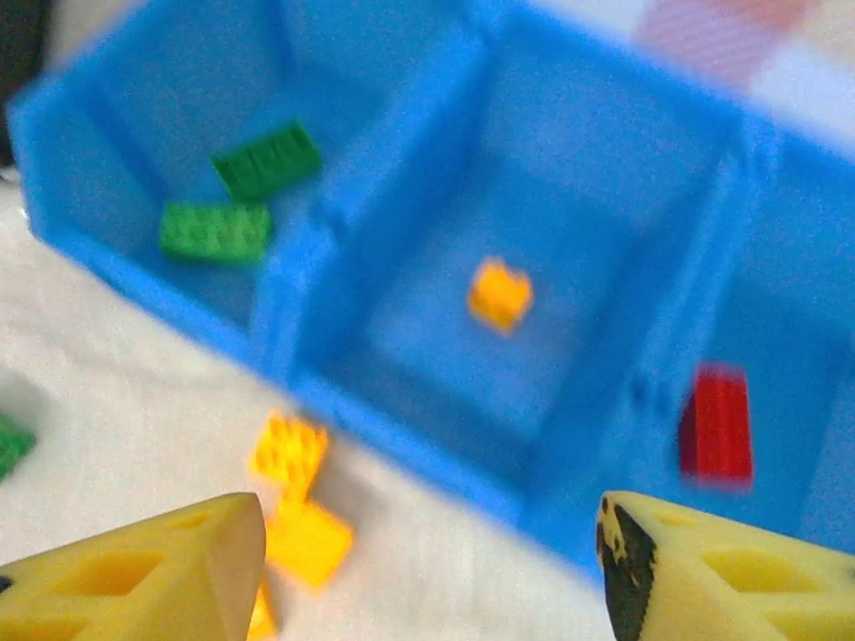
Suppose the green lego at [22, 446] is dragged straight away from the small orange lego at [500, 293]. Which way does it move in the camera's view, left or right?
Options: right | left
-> left
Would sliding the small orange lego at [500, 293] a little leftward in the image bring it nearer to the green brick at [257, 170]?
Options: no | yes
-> yes
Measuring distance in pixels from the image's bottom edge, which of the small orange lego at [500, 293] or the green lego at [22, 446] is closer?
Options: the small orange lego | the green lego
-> the green lego
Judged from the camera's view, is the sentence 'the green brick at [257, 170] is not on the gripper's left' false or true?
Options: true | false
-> false
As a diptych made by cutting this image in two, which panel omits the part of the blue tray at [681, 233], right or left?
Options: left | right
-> left
